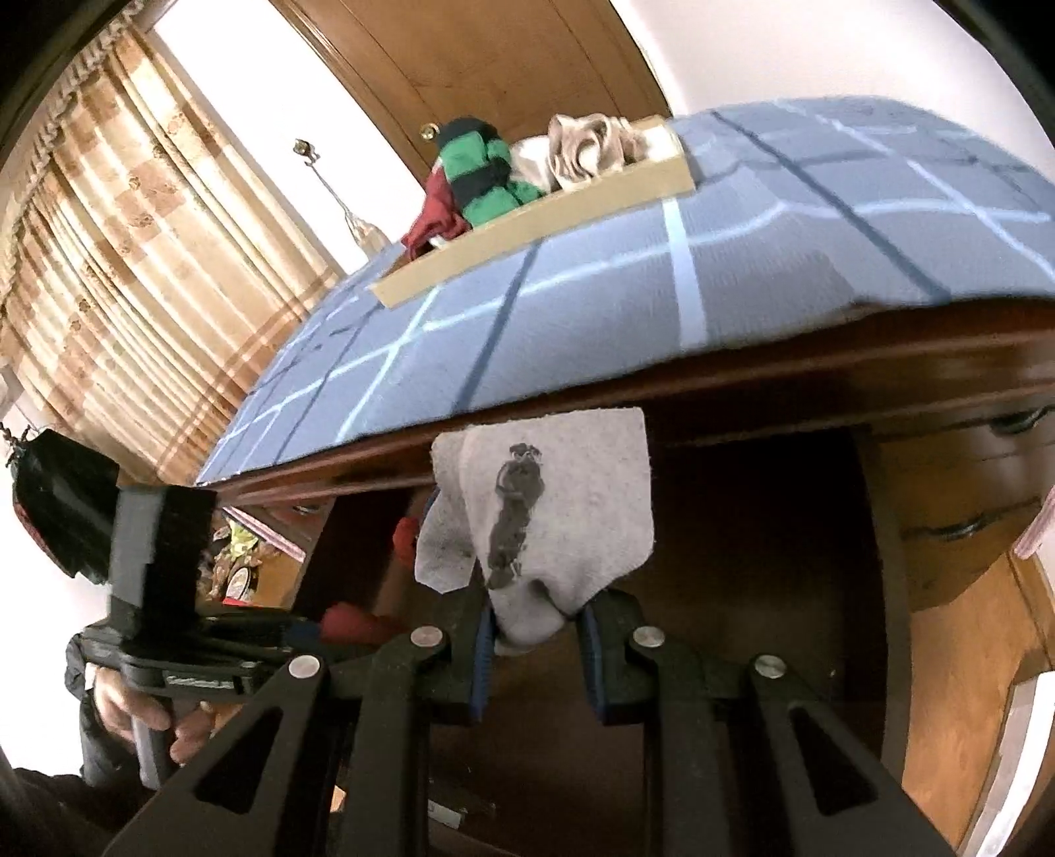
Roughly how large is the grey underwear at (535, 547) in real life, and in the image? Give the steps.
True span ≈ 5.4 cm
Edges: (519, 420), (548, 639)
Span in pixels = √((548 − 519)² + (639 − 420)²) = 221 px
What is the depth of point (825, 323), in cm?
10.6
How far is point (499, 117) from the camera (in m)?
0.987
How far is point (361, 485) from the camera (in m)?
0.254
